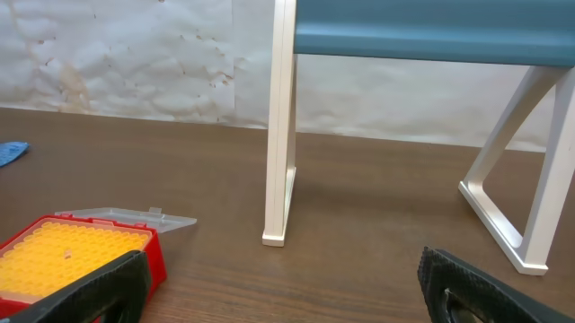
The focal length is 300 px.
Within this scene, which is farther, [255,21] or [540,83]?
[255,21]

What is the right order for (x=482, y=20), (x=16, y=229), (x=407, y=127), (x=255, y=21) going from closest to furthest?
(x=482, y=20), (x=16, y=229), (x=255, y=21), (x=407, y=127)

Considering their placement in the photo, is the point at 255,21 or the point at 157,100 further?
the point at 157,100

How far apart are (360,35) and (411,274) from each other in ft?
0.842

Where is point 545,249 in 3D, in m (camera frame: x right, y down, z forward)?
(0.277, 0.092, 0.311)

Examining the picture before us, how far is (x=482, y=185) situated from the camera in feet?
1.582

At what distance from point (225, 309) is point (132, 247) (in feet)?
0.340

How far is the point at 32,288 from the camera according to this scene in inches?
9.04

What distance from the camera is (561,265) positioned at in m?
0.335

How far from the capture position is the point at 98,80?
665 millimetres

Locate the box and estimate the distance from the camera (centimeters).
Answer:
(76, 251), 26.0 centimeters

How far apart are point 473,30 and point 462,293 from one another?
11.20 inches

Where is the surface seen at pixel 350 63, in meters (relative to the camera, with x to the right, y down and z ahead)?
(0.129, -0.198, 0.579)

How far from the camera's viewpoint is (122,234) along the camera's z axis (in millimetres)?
279

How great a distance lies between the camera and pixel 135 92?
666 mm

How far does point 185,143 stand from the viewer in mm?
583

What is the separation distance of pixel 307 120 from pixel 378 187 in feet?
0.792

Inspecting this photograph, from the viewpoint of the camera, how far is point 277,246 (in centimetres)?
35.1
